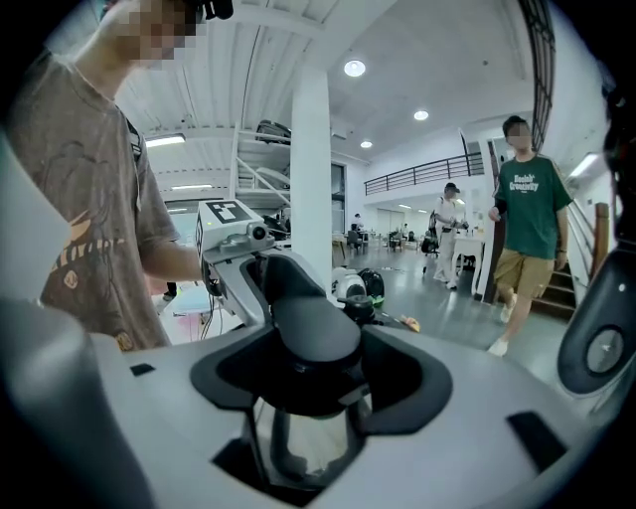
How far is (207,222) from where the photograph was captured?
154 millimetres

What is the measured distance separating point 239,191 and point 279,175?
0.41m

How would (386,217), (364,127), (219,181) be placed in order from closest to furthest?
(219,181) → (364,127) → (386,217)

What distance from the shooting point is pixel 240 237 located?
0.18m

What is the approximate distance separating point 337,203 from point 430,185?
412.6cm

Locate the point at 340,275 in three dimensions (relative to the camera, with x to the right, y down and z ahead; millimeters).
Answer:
(207, 215, 1356)

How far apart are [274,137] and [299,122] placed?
0.783 ft

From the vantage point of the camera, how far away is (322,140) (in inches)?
38.77

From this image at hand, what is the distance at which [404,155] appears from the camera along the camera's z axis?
5332mm

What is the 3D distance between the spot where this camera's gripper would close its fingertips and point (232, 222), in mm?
154

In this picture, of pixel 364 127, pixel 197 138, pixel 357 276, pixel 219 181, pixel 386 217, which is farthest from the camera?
pixel 386 217

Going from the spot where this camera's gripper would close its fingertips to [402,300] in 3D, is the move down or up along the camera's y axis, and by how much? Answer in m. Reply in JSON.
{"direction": "down", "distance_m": 0.536}

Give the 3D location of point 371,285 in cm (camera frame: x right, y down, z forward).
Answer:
(53.4, 33.4, 143.4)

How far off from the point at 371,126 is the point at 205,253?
7.39m

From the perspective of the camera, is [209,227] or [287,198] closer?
[209,227]

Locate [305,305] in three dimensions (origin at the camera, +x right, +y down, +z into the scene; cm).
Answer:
(-1.2, 5.4, 14.6)

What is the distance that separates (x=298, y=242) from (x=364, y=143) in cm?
708.8

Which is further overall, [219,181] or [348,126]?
[348,126]

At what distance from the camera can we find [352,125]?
496.6cm

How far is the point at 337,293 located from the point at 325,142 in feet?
4.06

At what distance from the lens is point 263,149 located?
1.13 meters

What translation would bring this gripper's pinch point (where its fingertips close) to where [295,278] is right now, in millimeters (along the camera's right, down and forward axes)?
(-20, -21, 73)

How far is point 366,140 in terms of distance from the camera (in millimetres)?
5731

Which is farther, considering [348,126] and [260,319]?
[348,126]

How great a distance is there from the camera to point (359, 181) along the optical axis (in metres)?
7.01

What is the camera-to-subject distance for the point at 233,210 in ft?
0.64

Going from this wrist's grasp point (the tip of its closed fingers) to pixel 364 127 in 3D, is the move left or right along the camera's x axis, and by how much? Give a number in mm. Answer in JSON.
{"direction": "right", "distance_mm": 1928}
